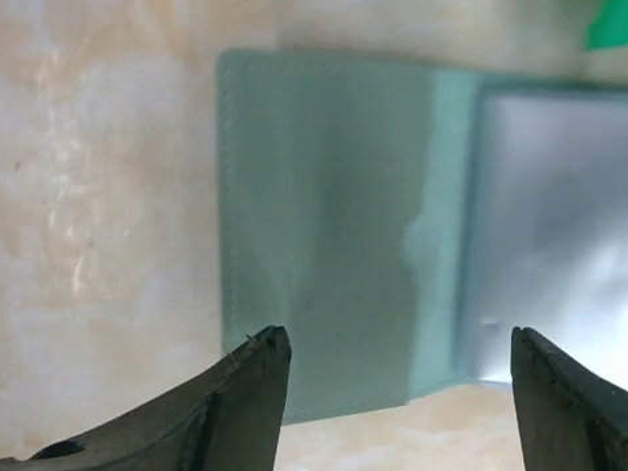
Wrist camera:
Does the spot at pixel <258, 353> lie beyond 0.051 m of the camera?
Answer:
yes
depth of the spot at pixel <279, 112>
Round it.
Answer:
0.17 m
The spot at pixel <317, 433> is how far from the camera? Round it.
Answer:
0.20 m
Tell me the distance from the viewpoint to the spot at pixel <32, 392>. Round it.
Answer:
0.20 m
